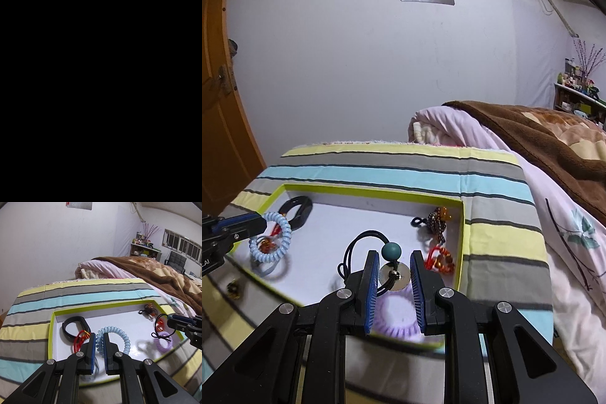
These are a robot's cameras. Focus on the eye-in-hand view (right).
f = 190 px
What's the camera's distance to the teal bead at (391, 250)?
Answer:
0.121m
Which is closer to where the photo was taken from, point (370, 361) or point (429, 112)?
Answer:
Point (370, 361)
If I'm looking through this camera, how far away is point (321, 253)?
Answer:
0.205m
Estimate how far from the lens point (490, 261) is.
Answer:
0.178m
